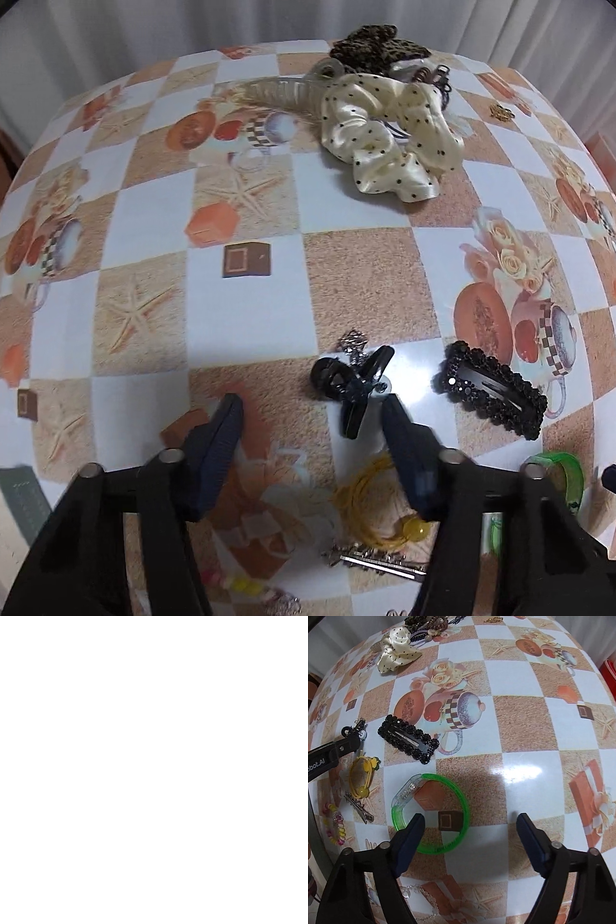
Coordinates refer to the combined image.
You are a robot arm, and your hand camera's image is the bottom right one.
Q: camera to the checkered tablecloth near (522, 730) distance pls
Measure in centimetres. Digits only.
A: 13.5
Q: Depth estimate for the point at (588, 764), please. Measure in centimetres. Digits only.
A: 11.8
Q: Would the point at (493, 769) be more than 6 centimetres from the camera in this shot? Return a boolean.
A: True
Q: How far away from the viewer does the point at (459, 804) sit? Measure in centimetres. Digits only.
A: 13.4
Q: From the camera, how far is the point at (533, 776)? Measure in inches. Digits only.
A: 5.0
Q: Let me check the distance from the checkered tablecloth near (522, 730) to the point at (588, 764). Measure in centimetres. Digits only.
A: 8.9
